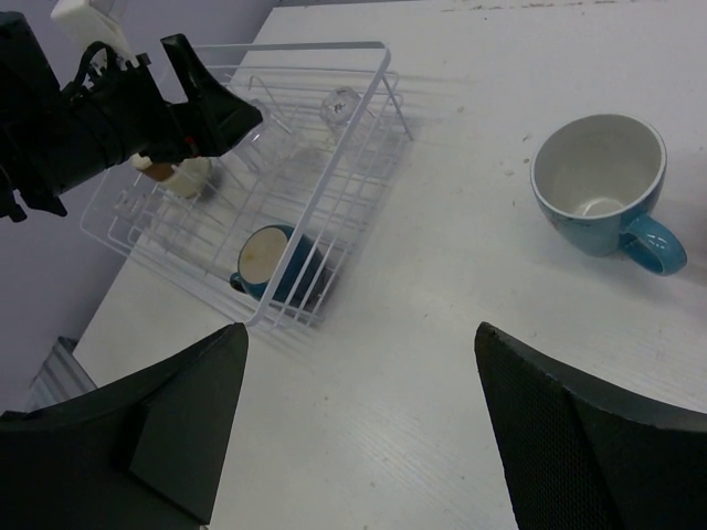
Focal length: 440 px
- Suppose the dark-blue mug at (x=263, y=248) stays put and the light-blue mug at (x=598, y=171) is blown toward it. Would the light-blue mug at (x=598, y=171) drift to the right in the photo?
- No.
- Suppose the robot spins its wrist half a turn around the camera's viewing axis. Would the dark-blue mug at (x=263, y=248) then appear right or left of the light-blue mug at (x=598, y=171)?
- Right.
